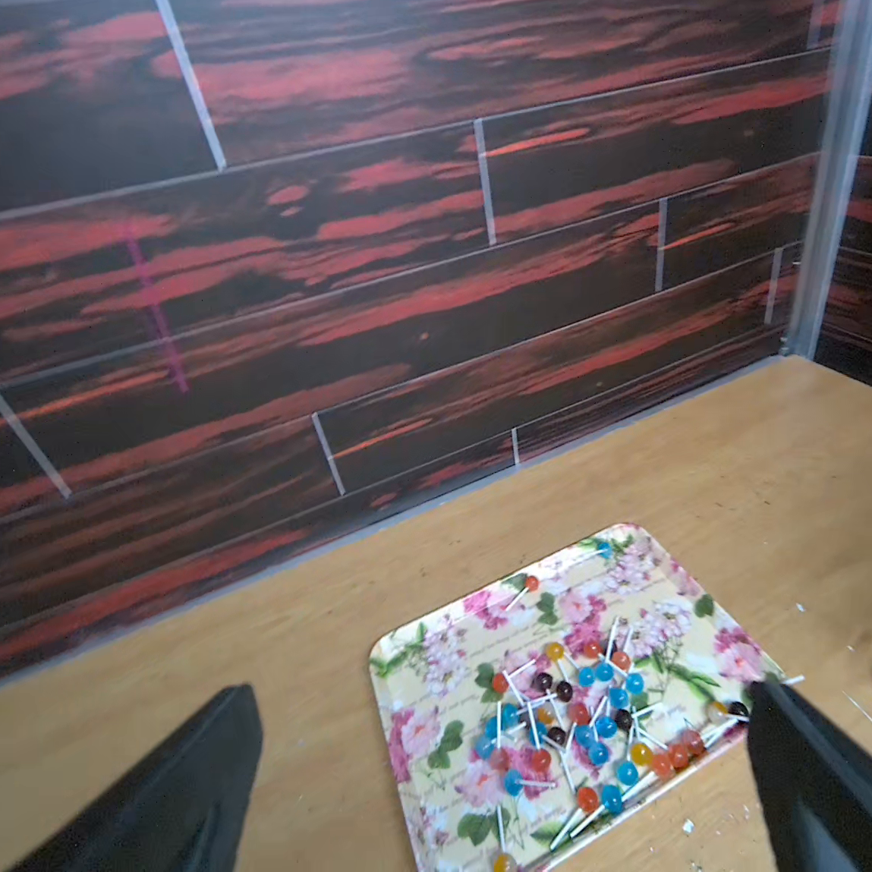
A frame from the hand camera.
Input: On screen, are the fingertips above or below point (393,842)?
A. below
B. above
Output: B.
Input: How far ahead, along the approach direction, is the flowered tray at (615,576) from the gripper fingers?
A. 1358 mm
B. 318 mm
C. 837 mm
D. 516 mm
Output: B.
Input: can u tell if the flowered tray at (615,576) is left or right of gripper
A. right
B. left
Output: A.
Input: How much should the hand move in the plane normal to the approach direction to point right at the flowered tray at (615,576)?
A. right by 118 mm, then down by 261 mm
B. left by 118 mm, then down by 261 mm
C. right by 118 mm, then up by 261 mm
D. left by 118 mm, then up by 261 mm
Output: A.
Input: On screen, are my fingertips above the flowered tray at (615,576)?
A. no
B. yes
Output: A.
